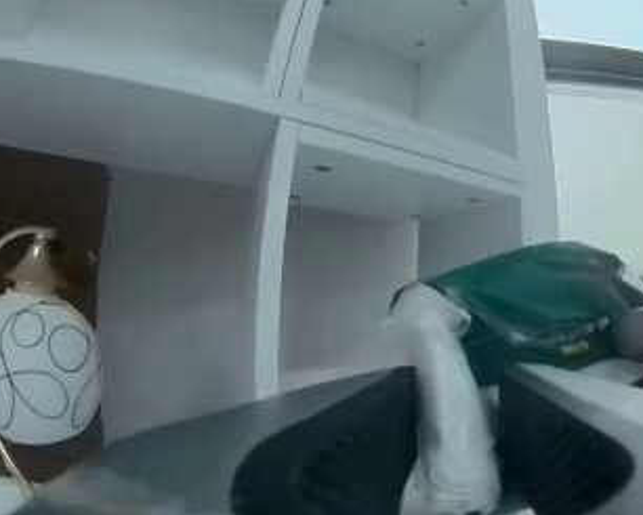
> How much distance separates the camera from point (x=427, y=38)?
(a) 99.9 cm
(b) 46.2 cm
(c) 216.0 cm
(b) 46.2 cm
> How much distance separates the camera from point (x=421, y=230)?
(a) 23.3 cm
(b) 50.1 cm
(b) 50.1 cm
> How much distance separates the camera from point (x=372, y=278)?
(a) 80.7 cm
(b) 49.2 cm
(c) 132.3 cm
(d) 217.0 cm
(b) 49.2 cm
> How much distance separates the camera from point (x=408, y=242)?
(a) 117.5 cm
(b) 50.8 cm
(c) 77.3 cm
(b) 50.8 cm
